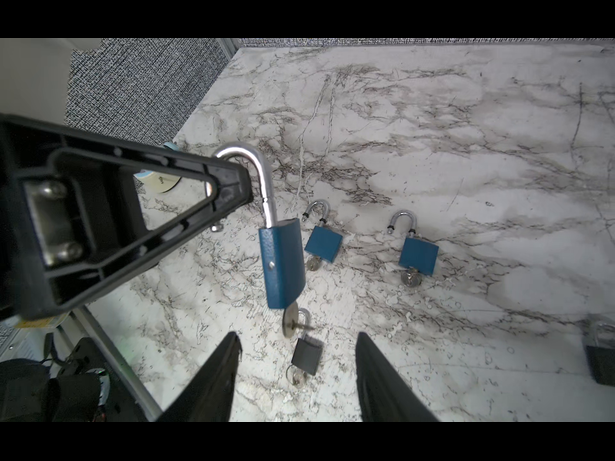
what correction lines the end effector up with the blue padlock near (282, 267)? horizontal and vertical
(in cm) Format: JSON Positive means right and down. {"right_cm": -0.6, "down_cm": -2.9}
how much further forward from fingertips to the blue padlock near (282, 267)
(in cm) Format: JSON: {"answer_cm": 1.4}
